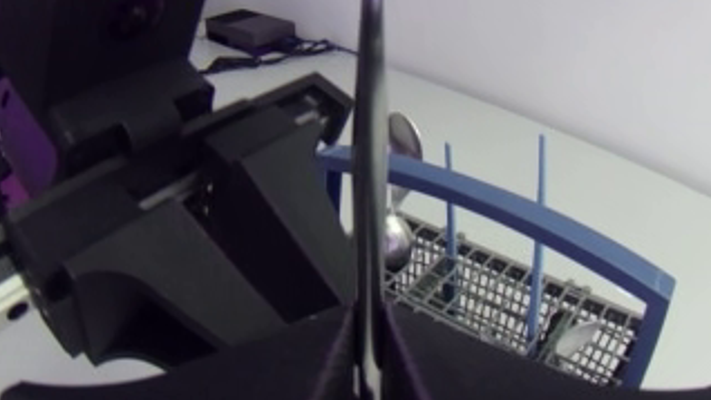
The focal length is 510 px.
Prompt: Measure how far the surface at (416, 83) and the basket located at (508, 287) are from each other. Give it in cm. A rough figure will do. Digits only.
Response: 65

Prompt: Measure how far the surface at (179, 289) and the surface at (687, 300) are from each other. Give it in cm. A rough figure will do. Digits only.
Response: 52

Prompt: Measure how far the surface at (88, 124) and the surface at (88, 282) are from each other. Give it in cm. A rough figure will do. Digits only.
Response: 4

